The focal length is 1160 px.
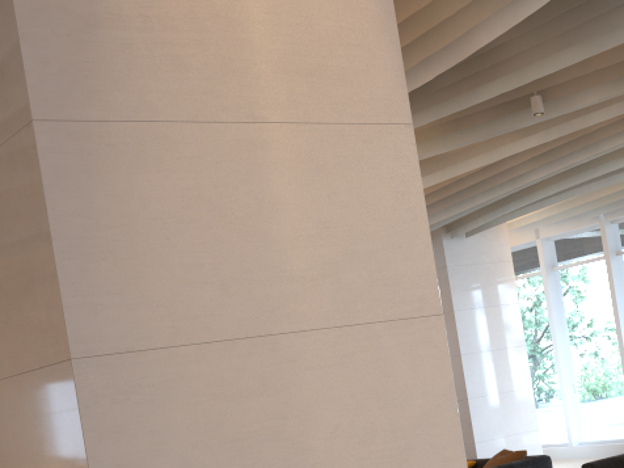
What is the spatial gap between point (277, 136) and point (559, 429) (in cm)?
1555

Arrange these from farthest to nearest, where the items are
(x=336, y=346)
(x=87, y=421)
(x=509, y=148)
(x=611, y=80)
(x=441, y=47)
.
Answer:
(x=509, y=148)
(x=611, y=80)
(x=441, y=47)
(x=336, y=346)
(x=87, y=421)

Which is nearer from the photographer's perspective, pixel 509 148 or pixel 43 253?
pixel 43 253

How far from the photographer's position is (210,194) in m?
3.39

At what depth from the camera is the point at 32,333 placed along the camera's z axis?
3299 mm

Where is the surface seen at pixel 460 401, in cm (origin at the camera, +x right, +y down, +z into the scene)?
(207, 234, 1607)

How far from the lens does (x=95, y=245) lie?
10.4 feet

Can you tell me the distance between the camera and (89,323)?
313cm

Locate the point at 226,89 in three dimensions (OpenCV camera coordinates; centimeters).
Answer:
(-24, -41, 349)

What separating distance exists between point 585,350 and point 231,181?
590 inches

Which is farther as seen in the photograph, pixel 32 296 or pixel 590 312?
pixel 590 312

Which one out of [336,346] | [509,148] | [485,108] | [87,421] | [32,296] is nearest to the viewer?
[87,421]

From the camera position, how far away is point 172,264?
3.29m

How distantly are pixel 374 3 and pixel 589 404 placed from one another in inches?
580

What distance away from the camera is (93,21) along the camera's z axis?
10.9 ft

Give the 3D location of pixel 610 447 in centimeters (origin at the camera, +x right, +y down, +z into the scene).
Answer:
(448, 319, 1696)

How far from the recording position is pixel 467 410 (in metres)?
16.0

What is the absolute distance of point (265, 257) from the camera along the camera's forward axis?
3.45 metres

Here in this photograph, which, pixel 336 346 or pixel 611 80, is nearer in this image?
pixel 336 346

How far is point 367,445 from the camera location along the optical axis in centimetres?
350

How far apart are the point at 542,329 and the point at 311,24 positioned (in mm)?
15323

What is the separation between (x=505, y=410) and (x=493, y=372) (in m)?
0.58

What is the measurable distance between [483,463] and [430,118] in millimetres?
5965
